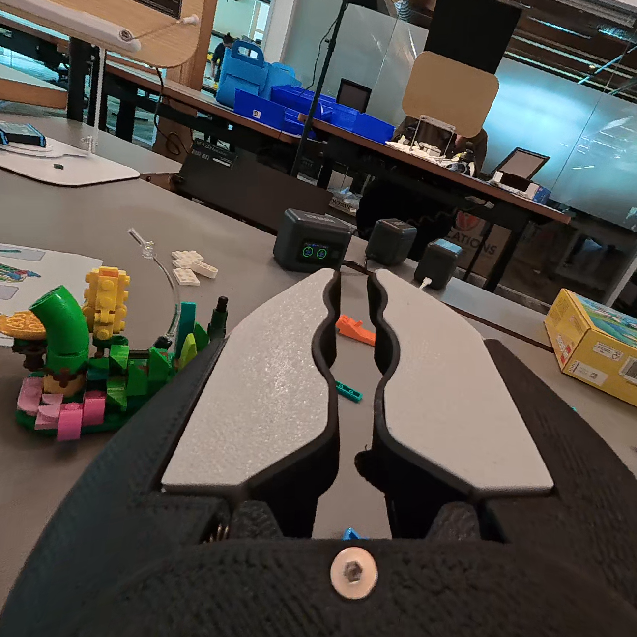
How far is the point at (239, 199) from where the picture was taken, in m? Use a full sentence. The point at (239, 199) is at a depth of 0.649 m.
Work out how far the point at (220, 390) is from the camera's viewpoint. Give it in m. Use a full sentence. Looking through the camera, the point at (220, 390) is about 0.085 m away.
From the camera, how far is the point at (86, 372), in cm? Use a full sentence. The point at (86, 372) appears at a camera distance of 19.9 cm.
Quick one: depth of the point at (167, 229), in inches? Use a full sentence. The distance from the camera to the point at (167, 229) is 17.4 in.
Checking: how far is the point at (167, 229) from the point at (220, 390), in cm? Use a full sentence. Measured in 3D, the distance from the point at (167, 229) to the point at (220, 390) is 40.0 cm.
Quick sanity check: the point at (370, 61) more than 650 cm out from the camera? nope
